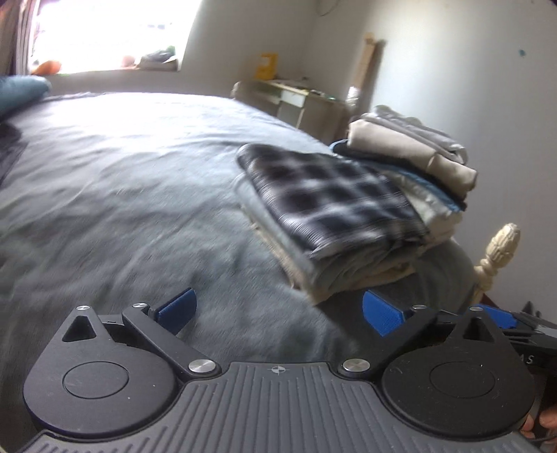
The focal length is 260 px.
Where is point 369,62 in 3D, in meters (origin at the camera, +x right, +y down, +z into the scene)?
(0.708, -1.315, 1.671)

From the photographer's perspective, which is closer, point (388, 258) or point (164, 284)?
point (164, 284)

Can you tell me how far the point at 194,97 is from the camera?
1331 mm

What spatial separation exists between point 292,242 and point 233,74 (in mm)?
2308

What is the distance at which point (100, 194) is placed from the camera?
35.3 centimetres

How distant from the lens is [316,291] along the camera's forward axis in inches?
11.30

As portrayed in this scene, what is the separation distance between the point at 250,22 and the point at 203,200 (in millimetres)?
2287

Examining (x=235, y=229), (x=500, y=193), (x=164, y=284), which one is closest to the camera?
(x=164, y=284)

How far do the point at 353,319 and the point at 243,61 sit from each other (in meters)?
2.407

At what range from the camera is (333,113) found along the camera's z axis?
1912 mm

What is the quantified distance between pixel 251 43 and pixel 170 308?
2517 millimetres

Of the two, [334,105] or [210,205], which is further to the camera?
[334,105]

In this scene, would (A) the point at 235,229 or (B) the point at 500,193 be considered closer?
(A) the point at 235,229

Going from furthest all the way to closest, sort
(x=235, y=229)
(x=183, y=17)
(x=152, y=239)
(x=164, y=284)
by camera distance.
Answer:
1. (x=183, y=17)
2. (x=235, y=229)
3. (x=152, y=239)
4. (x=164, y=284)

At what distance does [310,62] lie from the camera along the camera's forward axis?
2.171 meters

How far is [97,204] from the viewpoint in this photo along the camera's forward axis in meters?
0.330

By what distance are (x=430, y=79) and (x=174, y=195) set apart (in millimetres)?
1819

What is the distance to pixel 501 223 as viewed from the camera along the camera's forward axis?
1.151 m

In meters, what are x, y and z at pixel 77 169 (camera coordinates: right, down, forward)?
(-0.405, -0.120, 0.398)

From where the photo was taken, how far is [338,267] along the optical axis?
263 mm

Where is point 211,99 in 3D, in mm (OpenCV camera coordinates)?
(-393, -742, 1330)

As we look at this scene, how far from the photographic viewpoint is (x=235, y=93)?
164.0 centimetres

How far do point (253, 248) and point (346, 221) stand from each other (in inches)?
5.15
